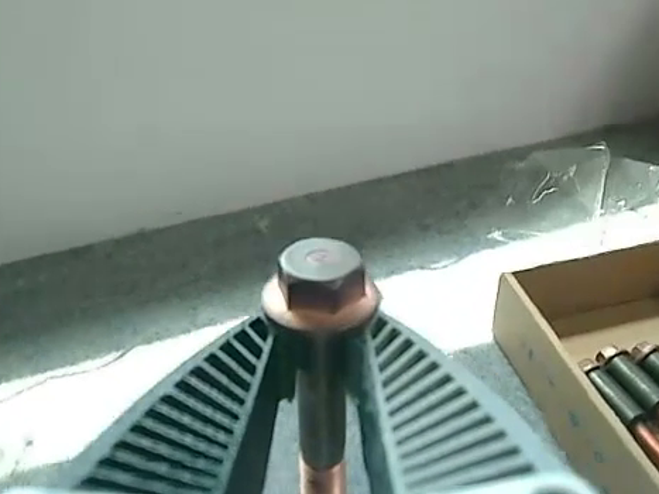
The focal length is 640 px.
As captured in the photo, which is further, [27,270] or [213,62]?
[27,270]

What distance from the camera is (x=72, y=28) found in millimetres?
424

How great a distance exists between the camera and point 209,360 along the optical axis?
0.11 meters

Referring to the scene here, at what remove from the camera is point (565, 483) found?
0.08 m

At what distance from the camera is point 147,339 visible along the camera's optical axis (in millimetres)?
437

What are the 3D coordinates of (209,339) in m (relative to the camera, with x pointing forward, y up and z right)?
(0.432, -0.062, -0.080)

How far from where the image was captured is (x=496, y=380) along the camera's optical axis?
38.8 cm

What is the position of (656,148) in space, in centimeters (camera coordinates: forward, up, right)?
(61.3, 9.6, 31.9)

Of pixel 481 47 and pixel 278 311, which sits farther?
pixel 481 47

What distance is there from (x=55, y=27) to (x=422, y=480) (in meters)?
0.42

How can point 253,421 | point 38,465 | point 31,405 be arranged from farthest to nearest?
point 31,405
point 38,465
point 253,421

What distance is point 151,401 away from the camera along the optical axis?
10.0cm

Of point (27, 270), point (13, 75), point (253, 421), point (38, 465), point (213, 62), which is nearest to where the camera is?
point (253, 421)

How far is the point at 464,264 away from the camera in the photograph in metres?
0.49

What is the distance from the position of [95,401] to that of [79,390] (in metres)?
0.02

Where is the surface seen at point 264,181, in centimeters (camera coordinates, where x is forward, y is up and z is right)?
(53.3, 5.5, -5.5)

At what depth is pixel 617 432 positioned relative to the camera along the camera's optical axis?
288 mm

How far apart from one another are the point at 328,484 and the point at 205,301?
34.0 centimetres

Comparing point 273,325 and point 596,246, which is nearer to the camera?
point 273,325

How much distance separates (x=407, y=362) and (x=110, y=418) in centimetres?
32.2

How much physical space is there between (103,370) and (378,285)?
195 millimetres

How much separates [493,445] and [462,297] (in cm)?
37.6

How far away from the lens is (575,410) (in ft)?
1.05
